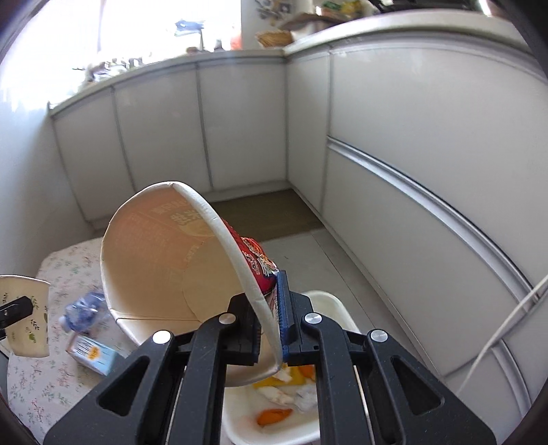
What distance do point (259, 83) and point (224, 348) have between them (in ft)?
3.27

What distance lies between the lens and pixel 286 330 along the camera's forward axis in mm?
69

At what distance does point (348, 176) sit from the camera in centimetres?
58.4

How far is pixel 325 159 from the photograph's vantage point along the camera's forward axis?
689 millimetres

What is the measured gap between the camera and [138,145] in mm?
778

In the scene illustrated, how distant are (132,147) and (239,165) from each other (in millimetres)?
542

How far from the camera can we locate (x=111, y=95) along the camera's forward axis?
588 mm

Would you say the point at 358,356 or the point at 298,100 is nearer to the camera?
the point at 358,356

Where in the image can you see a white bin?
(275, 428)

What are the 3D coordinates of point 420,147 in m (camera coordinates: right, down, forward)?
(0.291, -0.153, 0.311)

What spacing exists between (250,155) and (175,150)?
0.37m

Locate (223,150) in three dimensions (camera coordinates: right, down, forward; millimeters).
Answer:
(-221, -358, 930)

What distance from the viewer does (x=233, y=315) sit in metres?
0.08

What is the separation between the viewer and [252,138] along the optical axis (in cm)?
93.8

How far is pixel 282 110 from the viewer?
892mm

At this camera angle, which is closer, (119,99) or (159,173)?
(119,99)

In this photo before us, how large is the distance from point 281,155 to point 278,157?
0.062ft

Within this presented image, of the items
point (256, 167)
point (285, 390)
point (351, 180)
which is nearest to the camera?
point (285, 390)

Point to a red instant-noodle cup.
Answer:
(164, 260)
